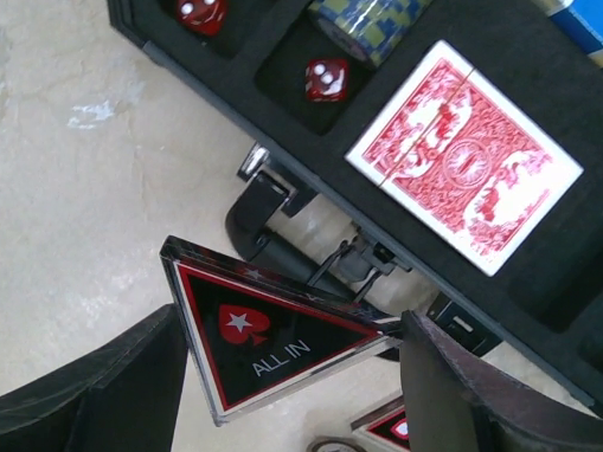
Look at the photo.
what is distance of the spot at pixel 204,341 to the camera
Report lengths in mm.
148 mm.

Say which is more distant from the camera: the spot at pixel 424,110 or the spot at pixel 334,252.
The spot at pixel 334,252.

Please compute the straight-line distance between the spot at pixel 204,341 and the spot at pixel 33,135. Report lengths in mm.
188 mm.

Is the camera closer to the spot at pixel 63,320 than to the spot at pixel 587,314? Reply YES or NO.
NO.

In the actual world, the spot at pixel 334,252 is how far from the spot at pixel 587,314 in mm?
133 mm.

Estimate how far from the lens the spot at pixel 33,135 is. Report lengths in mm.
275 mm.

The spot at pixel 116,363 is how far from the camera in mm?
98 mm.

